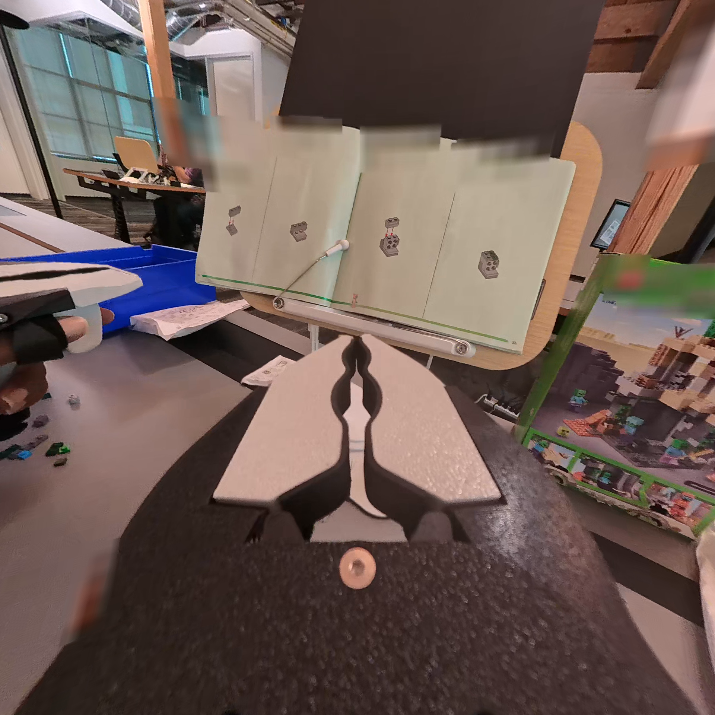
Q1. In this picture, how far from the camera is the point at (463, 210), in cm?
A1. 27.9 cm.

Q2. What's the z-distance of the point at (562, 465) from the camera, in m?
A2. 0.363 m, roughly.

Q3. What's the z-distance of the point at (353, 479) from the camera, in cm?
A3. 33.5 cm or so.

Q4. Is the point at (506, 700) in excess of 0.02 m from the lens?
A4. yes

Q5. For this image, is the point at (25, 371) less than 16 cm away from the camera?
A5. no

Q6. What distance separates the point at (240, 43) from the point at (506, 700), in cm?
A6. Roughly 613.7 cm in a straight line.

